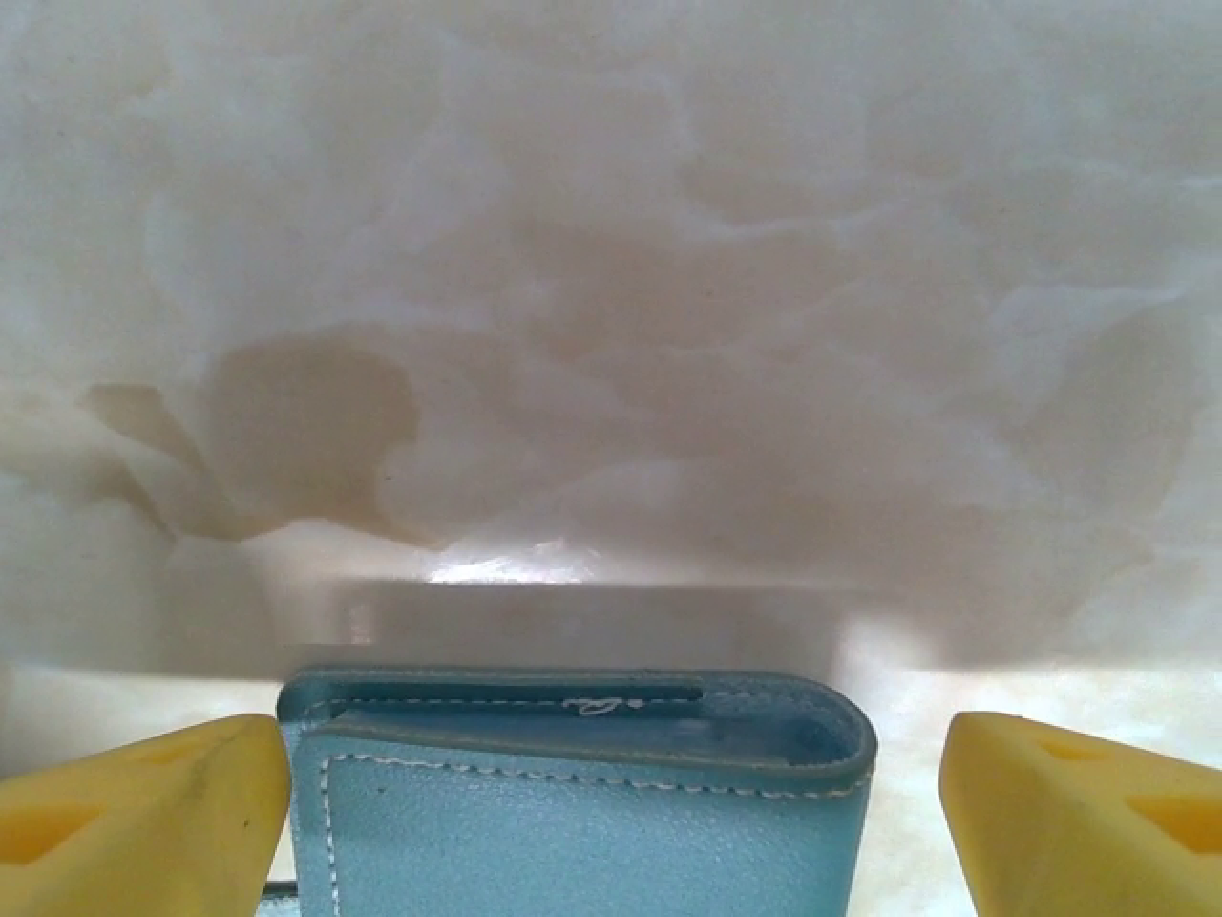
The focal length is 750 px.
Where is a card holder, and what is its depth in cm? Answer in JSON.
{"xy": [461, 791], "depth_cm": 9.2}
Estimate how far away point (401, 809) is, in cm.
9.3
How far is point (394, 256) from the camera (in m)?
0.086
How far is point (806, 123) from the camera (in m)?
0.081
